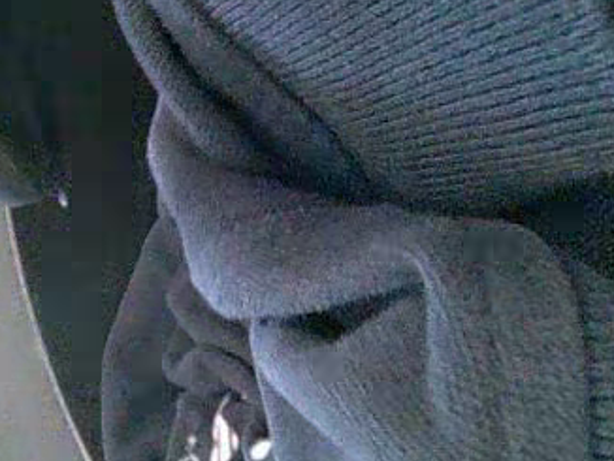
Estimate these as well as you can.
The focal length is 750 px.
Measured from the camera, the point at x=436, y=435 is 63 mm away.
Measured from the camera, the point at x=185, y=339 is 277 mm away.
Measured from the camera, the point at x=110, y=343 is 320 mm away.
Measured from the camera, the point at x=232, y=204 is 90 mm away.
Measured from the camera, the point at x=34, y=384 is 379 mm away.
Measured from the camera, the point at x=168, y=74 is 91 mm away.
